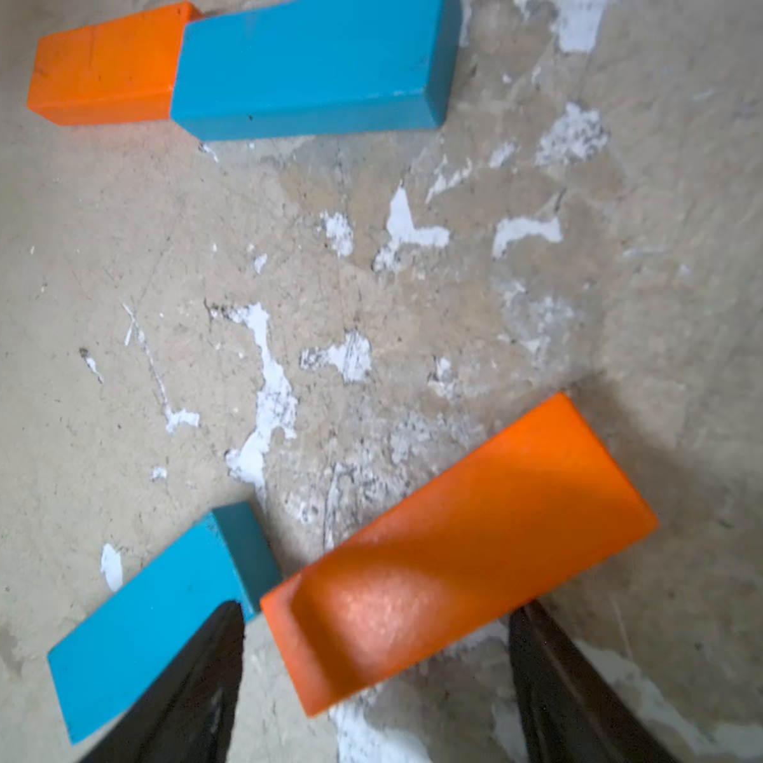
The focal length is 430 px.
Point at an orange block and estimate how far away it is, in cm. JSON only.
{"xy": [537, 507], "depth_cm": 8.4}
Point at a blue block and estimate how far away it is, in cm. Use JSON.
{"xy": [219, 565], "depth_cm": 11.6}
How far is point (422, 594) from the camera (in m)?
0.09
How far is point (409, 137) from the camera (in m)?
0.12
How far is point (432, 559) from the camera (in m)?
0.09
